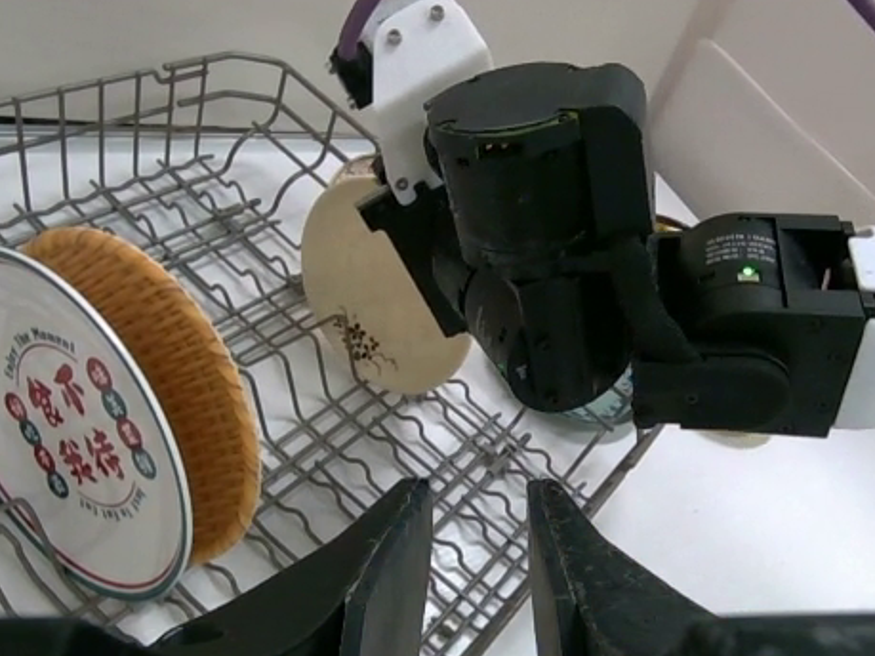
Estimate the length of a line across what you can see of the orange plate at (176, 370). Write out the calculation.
Real span ~ 15.1 cm
Edge pixels: (87, 227), (247, 528)
Span in pixels = sqrt((247 - 87)**2 + (528 - 227)**2) = 341 px
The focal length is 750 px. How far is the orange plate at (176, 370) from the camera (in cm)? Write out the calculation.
Distance from the camera = focal length * real span / span in pixels = 750 * 15.1 / 341 = 33.2 cm
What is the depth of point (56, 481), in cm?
37.4
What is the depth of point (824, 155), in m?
0.819
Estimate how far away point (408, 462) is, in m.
0.521
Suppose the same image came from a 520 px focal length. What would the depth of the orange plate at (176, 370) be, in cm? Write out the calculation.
Distance from the camera = focal length * real span / span in pixels = 520 * 15.1 / 341 = 23.0 cm
